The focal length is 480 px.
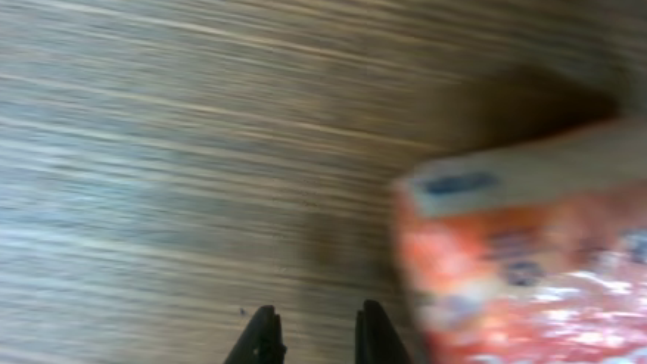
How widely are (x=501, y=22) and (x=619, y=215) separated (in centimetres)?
3.9

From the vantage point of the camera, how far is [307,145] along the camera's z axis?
0.096 m

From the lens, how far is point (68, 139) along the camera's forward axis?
0.313 feet

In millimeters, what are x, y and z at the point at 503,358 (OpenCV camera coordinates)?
(30, 30, 82)

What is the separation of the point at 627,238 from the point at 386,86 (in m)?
0.047

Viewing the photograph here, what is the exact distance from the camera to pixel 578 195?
2.98 inches

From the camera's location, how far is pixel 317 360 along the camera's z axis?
73 mm

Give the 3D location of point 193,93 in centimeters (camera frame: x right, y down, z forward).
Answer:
(-2.5, -1.7, 9.2)

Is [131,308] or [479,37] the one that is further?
[131,308]

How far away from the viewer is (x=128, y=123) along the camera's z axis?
0.094m

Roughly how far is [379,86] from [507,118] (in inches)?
1.04

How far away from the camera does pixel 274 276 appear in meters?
0.110

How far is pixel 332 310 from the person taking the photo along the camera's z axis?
4.48 inches

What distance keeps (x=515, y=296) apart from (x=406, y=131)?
37 mm

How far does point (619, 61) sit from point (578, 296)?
46 mm

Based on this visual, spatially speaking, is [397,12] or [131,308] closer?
[397,12]

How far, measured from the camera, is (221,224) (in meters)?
0.104

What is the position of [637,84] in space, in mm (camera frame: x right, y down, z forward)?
(61, -19, 91)

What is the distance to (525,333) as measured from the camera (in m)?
0.079

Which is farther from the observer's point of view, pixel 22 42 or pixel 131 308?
pixel 131 308
